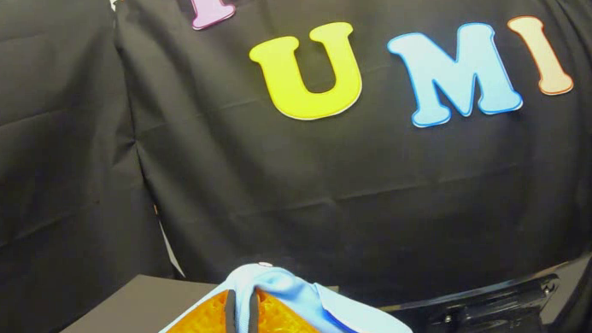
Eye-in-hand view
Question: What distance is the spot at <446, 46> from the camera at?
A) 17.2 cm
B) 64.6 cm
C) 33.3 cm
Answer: B

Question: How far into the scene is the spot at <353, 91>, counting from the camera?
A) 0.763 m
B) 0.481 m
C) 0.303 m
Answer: A

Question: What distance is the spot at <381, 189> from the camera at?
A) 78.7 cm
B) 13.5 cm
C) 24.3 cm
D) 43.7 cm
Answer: A

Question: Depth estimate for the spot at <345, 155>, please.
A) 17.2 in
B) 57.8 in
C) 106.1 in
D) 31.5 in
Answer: D

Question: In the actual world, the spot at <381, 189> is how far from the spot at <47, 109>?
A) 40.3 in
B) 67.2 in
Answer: A

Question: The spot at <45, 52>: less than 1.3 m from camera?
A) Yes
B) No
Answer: A

